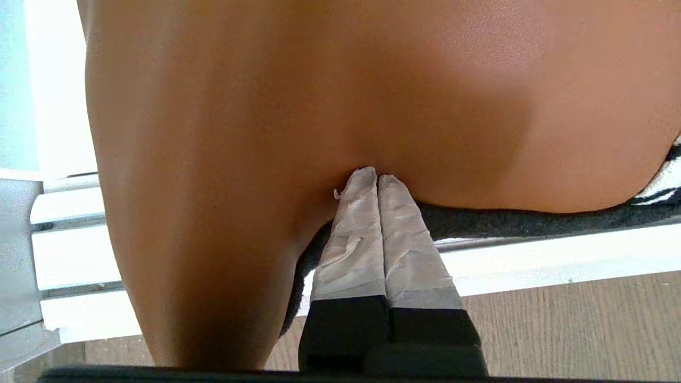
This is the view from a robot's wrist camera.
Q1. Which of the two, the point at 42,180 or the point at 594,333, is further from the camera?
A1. point at 594,333

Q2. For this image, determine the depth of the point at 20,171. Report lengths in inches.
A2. 7.3

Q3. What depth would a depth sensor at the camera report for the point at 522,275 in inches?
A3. 8.1

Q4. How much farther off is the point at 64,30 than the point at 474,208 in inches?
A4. 1.4

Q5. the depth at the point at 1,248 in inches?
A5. 7.2

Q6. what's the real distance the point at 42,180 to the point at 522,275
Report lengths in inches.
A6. 11.4

